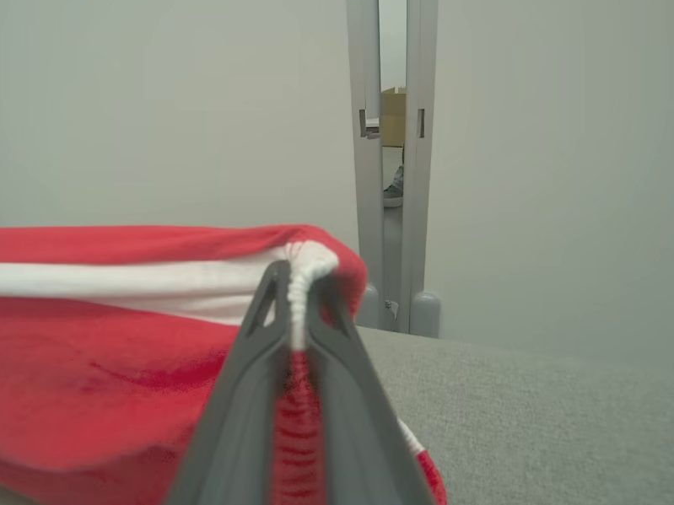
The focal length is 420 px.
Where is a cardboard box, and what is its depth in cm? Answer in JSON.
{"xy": [391, 114], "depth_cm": 52.2}
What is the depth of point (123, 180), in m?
0.726
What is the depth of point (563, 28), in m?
0.421
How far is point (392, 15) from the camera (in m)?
0.477
